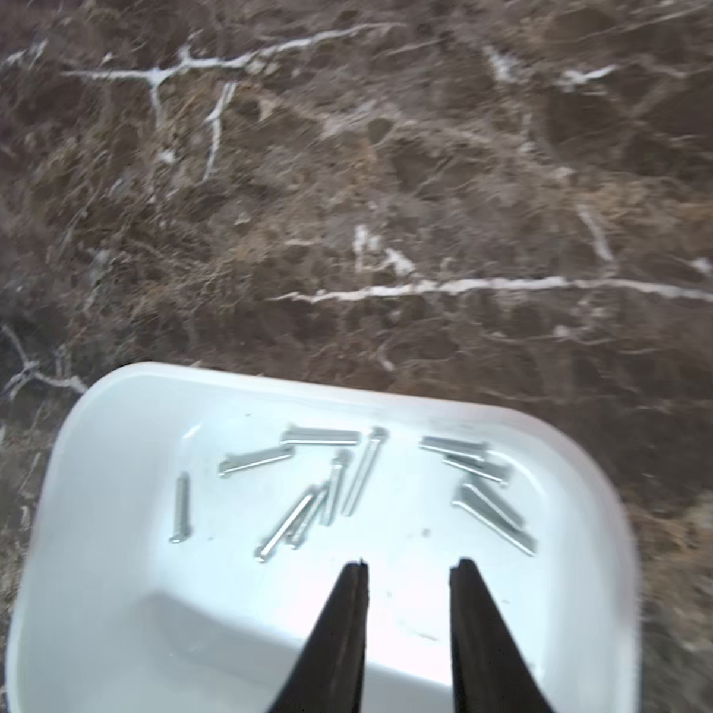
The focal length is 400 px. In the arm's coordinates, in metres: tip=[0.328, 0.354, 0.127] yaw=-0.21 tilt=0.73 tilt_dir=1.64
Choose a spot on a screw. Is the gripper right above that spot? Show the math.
Screw: at (182, 533)
Going straight down, the gripper lands at: (457, 521)
Offset right in the image ≈ -0.158 m
Offset up in the image ≈ -0.012 m
Image right, in the arm's axes = (cos(yaw), sin(yaw)) = (cos(-0.21), sin(-0.21)) = (0.978, -0.208)
Image up, in the arm's axes = (-sin(yaw), cos(yaw)) = (0.208, 0.978)
Move = offset right × image right + offset up × image up = -0.158 × (0.978, -0.208) + (-0.012) × (0.208, 0.978) = (-0.157, 0.021) m
Target = tip + move = (0.328, 0.354) + (-0.157, 0.021) = (0.171, 0.375) m
Length of the move = √((-0.157)² + 0.021²) = 0.158 m
Lined up (within 0.02 m)? 0.158 ≥ 0.02, so no
